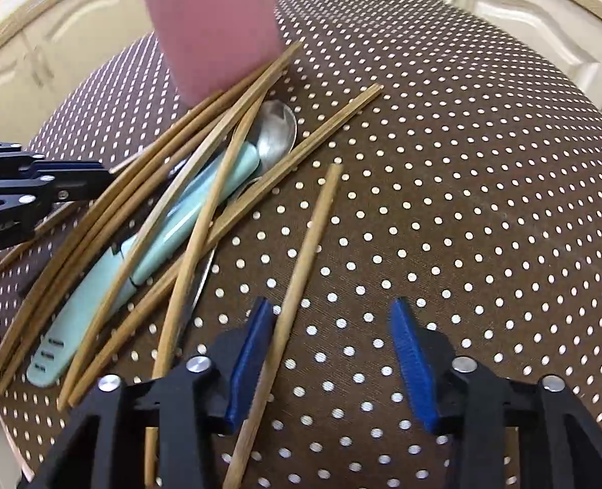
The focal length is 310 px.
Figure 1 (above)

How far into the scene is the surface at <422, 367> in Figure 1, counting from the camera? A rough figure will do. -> about 0.08 m
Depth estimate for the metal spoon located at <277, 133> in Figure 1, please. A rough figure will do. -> about 0.17 m
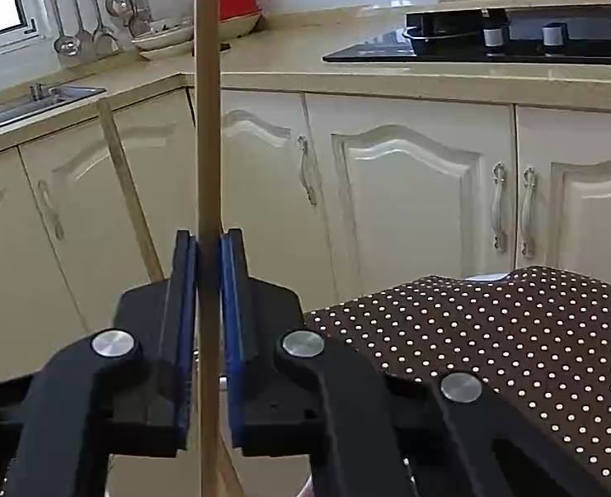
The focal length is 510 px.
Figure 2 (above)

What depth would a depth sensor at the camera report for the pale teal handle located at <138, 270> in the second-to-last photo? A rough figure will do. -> about 0.14 m
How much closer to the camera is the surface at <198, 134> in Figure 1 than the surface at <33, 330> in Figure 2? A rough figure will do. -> 0.87 m
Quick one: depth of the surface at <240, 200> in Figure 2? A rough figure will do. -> about 1.20 m
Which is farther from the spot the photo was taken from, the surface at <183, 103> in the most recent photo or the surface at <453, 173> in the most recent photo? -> the surface at <183, 103> in the most recent photo
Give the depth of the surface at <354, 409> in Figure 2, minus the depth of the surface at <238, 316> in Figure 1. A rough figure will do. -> -0.06 m
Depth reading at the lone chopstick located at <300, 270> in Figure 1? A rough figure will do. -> about 0.13 m
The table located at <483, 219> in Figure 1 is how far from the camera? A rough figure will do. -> about 0.14 m
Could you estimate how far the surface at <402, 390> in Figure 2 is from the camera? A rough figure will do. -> about 0.08 m
